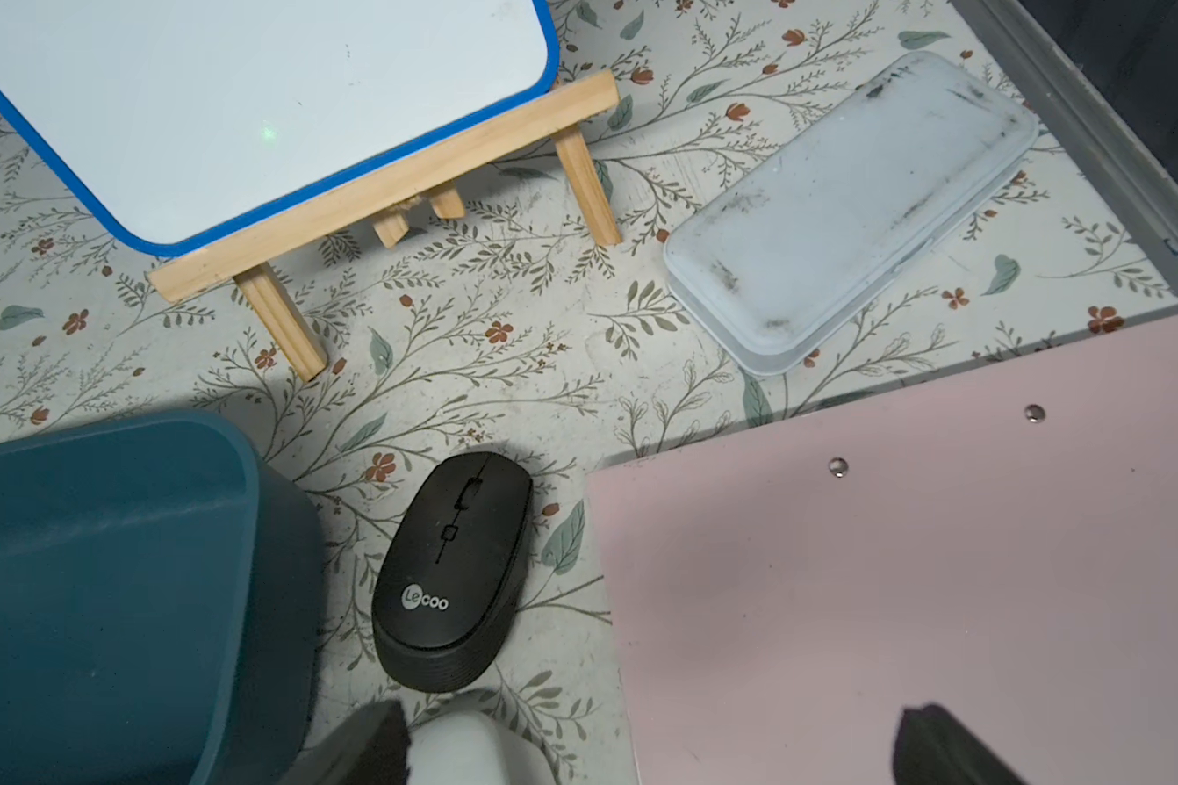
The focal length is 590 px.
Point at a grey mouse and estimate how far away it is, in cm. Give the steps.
Pixel: (450, 579)
Edges: (388, 552), (521, 590)
Size in pixels = √((521 − 388)² + (590 − 552)²) = 138 px
True size ≈ 6.0 cm
Depth = focal length × true size ÷ size in pixels = 590 × 6.0 ÷ 138 = 25.7 cm
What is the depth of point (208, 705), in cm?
26.5
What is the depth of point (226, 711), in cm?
20.0
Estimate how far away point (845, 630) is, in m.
0.236
